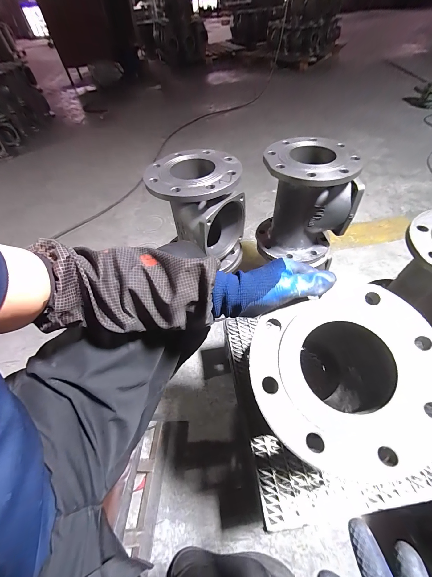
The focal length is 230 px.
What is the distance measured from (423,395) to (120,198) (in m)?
1.53

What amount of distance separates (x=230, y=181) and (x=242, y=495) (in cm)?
71.3

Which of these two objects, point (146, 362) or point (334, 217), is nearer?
point (146, 362)

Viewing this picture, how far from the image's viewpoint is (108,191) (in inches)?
55.69

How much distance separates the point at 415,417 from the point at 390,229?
1124 mm

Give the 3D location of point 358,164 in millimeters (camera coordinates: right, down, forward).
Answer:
(300, -261, 491)

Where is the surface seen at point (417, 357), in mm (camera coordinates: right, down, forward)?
(224, 77, 260)

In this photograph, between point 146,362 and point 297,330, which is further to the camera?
point 146,362

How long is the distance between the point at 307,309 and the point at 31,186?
5.889 feet

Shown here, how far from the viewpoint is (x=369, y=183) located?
132.5cm

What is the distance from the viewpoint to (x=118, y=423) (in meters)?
0.33

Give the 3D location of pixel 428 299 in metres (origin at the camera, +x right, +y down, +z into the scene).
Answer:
(0.412, 0.022, 0.452)

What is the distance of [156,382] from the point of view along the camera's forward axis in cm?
38.2

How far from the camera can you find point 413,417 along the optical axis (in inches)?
9.51

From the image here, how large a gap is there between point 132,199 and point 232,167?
1048mm

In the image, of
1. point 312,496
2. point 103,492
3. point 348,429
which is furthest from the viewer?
point 312,496

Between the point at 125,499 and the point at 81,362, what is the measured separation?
0.27 metres

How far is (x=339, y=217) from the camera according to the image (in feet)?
1.86

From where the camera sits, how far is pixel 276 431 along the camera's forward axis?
0.25 metres

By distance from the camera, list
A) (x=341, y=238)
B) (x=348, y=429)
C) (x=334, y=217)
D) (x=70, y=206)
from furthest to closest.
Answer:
(x=70, y=206) > (x=341, y=238) > (x=334, y=217) > (x=348, y=429)

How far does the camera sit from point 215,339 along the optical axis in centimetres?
80.5

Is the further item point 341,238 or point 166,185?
point 341,238

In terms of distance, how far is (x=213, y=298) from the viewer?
10.94 inches
